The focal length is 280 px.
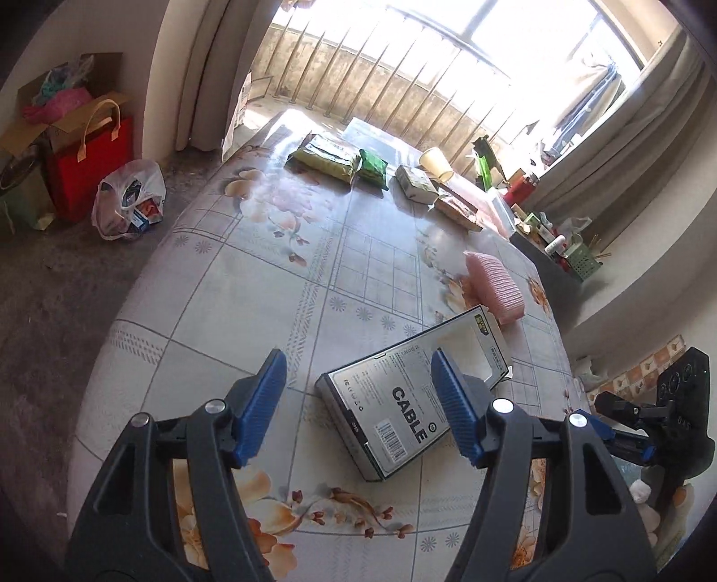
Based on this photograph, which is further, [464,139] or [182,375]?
[464,139]

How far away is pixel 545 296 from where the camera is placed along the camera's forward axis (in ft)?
1.615

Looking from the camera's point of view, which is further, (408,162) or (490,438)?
(408,162)

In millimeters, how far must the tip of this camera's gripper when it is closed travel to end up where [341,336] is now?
92

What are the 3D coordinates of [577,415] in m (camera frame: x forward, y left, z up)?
(0.060, -0.070, -0.042)

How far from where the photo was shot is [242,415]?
70 millimetres

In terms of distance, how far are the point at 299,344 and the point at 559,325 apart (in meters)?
1.521

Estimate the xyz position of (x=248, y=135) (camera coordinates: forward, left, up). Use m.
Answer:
(1.244, 0.607, 0.811)

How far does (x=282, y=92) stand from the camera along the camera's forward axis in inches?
67.49

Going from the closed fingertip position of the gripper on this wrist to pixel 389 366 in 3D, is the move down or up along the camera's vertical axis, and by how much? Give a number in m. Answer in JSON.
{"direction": "down", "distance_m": 0.023}

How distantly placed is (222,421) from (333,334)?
6.05 inches

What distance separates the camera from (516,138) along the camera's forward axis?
5.238 ft

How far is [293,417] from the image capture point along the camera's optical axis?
16.5 cm

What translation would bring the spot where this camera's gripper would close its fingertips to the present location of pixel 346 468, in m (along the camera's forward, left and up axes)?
(0.027, 0.009, -0.089)

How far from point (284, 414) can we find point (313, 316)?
3.31 inches

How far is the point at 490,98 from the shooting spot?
60.27 inches

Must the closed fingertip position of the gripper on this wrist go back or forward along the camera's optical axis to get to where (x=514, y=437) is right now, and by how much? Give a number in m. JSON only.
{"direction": "back", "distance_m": 0.072}

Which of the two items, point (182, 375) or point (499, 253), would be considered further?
point (499, 253)

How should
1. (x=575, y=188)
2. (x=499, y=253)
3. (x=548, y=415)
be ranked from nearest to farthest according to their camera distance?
(x=548, y=415) → (x=499, y=253) → (x=575, y=188)

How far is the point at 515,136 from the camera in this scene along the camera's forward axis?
64.54 inches

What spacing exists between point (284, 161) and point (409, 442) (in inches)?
13.87

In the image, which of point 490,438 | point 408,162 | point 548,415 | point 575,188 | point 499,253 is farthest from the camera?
point 575,188

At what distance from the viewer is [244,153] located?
323 millimetres

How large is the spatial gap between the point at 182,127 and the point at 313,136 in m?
0.937

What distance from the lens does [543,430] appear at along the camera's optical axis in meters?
0.064

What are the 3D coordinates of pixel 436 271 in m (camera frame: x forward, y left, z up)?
(0.340, -0.096, 0.017)

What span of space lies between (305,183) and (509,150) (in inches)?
77.39
